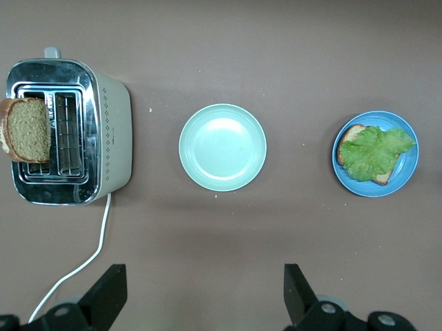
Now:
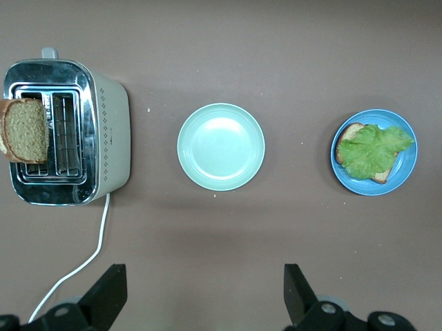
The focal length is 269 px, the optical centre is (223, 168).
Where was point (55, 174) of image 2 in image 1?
[57, 173]
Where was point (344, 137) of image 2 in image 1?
[346, 138]
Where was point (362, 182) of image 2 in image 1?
[363, 183]
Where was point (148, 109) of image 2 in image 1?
[150, 110]
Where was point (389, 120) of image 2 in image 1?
[391, 122]
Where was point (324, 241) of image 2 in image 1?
[325, 242]
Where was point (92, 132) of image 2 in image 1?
[94, 132]
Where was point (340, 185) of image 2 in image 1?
[341, 187]
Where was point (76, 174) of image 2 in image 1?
[78, 173]
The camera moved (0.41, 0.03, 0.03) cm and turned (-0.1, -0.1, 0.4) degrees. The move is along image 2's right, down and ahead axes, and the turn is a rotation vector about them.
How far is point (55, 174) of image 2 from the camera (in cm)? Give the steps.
Same point in image 1: (57, 173)
Lens distortion: small
Corrected for the turn = (57, 173) rotated by (0.1, 0.1, -0.4) degrees = (58, 174)
Disparity in x = 58 - 55 = 3 px, too small to triangulate
Estimated depth ≈ 45.6 cm
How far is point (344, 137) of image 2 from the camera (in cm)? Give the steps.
Same point in image 1: (346, 138)
Lens distortion: small
Corrected for the turn = (346, 138) rotated by (0.1, 0.1, -0.4) degrees = (346, 137)
Disparity in x = 346 - 344 = 2 px, too small to triangulate
Estimated depth ≈ 60.1 cm
